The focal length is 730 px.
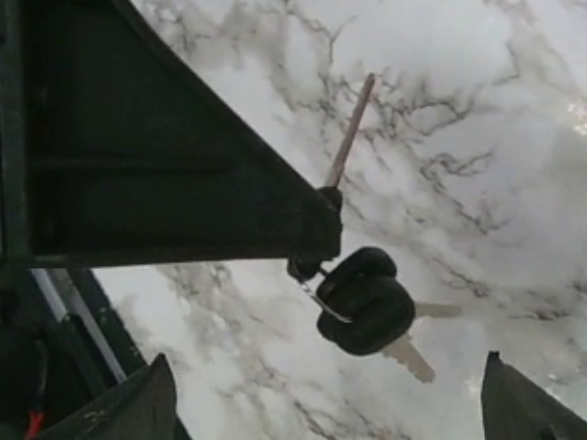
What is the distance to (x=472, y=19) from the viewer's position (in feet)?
1.105

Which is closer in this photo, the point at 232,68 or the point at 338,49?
the point at 338,49

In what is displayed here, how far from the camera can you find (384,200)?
347mm

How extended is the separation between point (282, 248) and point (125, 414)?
3.24 inches

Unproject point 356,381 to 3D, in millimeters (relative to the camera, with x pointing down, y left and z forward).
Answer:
(75, -30, 336)

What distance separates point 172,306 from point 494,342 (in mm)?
203

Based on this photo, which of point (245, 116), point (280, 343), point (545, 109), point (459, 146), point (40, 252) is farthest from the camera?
point (245, 116)

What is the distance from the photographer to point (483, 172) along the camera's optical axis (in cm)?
31.6

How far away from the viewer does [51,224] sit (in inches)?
7.11

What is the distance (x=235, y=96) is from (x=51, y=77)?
0.839 ft

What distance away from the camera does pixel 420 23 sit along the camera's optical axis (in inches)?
14.00

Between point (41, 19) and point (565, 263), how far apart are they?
0.207 meters

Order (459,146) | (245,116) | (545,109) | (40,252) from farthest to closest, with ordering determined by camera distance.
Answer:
(245,116) > (459,146) > (545,109) > (40,252)

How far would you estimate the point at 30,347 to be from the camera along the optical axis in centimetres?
48.0

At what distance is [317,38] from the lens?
1.307 ft

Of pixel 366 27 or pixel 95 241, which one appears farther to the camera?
pixel 366 27

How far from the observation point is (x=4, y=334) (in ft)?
1.548

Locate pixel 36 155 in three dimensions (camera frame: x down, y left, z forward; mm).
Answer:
(-14, 57, 171)

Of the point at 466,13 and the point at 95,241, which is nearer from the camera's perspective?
the point at 95,241

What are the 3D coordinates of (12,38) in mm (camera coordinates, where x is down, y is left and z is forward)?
(-38, 59, 164)

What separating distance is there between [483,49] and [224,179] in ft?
0.612

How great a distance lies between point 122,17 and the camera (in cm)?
17.8

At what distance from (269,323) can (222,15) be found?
0.192 m
